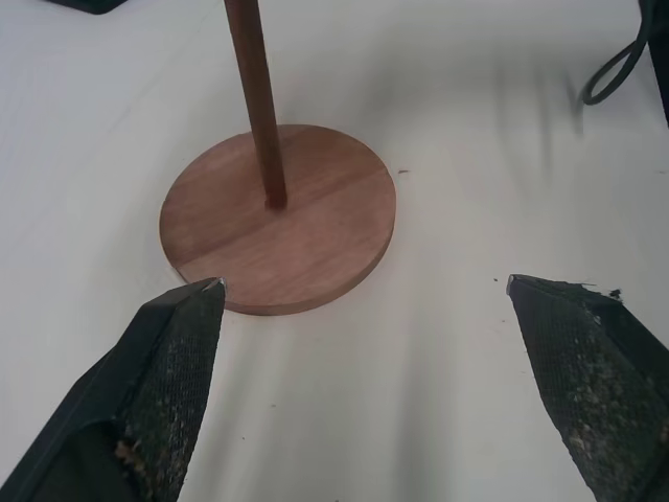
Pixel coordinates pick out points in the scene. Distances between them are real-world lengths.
Euclidean pixel [501, 465]–pixel [563, 348]: 10.7 centimeters
pixel [378, 309]/pixel [501, 465] closer to camera: pixel [501, 465]
nearest pick (pixel [136, 333], pixel [381, 429]): pixel [136, 333]
